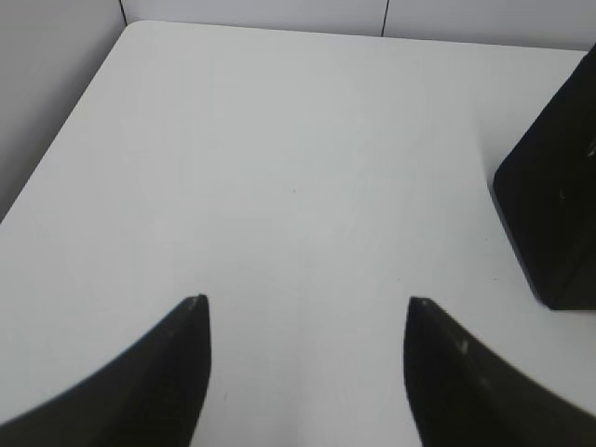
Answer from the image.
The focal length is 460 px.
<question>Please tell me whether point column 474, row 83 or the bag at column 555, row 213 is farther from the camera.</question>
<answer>point column 474, row 83</answer>
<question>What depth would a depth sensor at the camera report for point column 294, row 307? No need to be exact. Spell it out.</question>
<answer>fifteen inches</answer>
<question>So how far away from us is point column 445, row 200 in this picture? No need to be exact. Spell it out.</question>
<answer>eighteen inches</answer>
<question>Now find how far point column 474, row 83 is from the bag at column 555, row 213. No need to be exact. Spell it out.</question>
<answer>twelve inches</answer>
